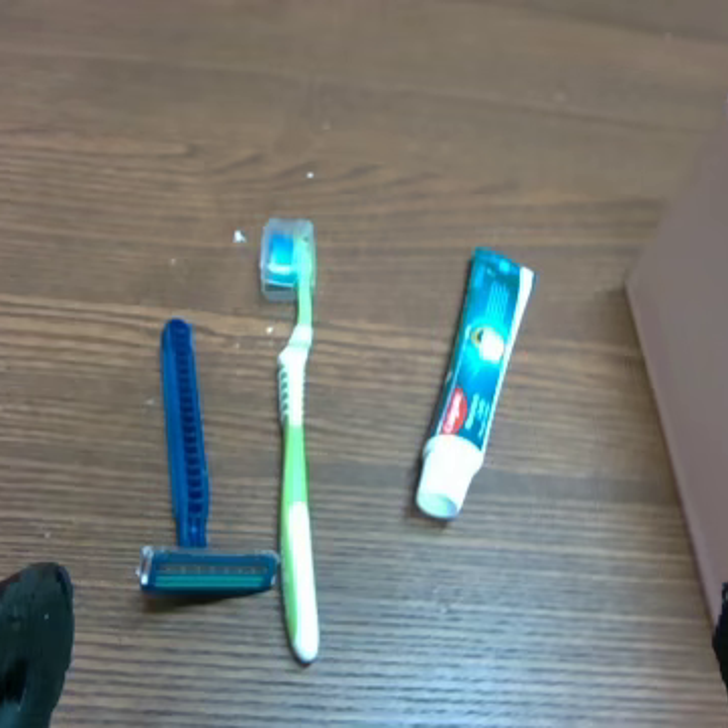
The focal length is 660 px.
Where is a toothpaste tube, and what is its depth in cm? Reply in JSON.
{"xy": [500, 286], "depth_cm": 30.1}
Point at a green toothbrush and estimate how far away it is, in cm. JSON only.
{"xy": [288, 255], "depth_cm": 28.9}
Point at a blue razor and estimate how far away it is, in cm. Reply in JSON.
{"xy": [180, 573], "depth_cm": 19.0}
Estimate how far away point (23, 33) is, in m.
0.40
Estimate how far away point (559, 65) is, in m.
0.48
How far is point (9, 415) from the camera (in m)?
0.23
